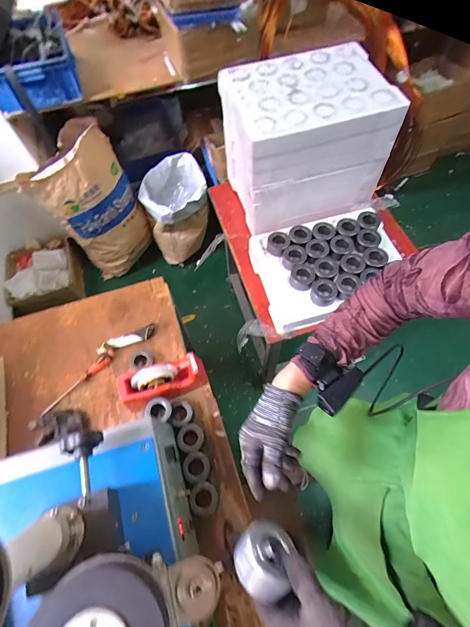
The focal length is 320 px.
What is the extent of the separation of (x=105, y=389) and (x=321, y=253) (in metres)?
0.665

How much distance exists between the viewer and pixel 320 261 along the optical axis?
821 mm

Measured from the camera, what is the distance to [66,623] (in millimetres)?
290

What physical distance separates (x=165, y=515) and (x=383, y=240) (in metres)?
0.792

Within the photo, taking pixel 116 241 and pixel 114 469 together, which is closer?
pixel 114 469

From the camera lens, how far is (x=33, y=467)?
53.8cm

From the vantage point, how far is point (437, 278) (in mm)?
320

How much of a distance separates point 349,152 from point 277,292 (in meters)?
0.397

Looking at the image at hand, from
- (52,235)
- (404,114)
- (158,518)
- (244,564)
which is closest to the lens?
(244,564)

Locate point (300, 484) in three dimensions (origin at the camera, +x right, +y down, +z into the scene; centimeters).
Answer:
(24.6, 64.3, 119.2)

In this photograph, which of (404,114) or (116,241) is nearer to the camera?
(404,114)

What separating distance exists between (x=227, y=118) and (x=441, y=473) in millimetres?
904

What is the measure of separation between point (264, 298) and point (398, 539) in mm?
592

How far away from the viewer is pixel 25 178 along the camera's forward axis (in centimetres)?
122.4

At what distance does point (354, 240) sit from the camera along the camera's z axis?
0.846 meters

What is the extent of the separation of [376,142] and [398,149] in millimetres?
1013

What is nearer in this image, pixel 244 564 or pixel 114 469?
pixel 244 564

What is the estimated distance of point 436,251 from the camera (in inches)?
13.43

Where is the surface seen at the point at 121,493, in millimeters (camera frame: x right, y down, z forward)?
(-192, 305, 537)

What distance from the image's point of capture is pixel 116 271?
1.699 meters

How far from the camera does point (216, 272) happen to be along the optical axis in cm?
174.5

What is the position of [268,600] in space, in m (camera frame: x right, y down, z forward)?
(0.035, 0.292, 0.323)

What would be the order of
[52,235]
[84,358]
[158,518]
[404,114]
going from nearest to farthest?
[158,518] < [404,114] < [84,358] < [52,235]
